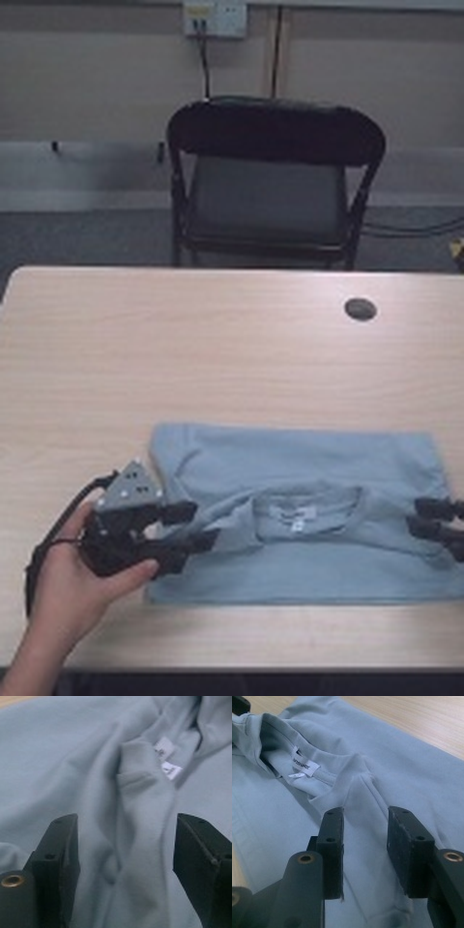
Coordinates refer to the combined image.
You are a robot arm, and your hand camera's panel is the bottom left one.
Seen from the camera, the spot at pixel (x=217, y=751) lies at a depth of 11 inches.
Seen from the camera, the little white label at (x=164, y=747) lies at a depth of 9 inches.
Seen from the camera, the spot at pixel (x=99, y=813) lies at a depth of 7 inches.
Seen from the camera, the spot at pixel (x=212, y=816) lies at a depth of 8 inches.
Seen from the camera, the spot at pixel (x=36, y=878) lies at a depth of 3 inches.
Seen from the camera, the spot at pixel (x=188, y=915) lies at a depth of 6 inches.
